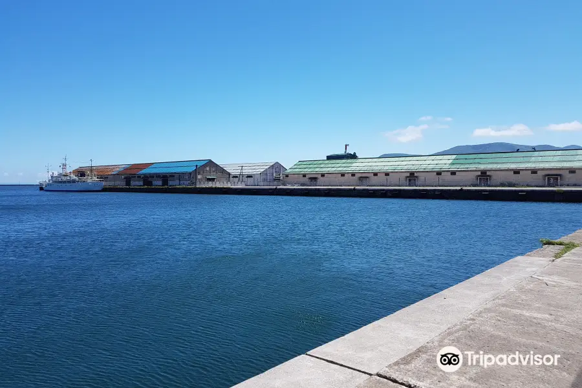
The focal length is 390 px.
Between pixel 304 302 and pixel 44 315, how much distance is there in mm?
8138

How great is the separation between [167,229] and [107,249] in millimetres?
9475

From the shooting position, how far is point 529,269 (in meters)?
12.4

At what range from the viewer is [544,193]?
176 feet

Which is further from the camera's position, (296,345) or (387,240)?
(387,240)

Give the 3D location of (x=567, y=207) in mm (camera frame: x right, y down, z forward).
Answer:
(31558, 1587, 44969)

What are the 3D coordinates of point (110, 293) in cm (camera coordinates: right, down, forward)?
(-653, 361, 1423)

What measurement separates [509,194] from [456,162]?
57.1ft

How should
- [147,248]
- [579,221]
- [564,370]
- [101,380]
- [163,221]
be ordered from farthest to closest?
1. [163,221]
2. [579,221]
3. [147,248]
4. [101,380]
5. [564,370]

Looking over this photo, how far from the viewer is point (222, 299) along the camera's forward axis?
13.2m

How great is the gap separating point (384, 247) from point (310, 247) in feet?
13.7

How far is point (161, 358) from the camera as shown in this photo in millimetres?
9023

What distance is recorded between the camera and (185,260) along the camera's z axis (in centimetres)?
1983

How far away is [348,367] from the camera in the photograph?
6094mm

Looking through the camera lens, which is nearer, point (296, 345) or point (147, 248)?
point (296, 345)

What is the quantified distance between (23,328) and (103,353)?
3613 mm

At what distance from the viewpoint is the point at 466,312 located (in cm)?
870

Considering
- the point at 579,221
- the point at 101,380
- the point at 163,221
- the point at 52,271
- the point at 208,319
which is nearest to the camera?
the point at 101,380

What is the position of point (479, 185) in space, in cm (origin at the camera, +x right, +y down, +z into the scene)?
(3281, -141, 6856)

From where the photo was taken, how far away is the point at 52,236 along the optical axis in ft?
100

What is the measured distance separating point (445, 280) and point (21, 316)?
14274mm

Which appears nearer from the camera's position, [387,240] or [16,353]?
[16,353]

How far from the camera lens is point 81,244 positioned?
2634cm
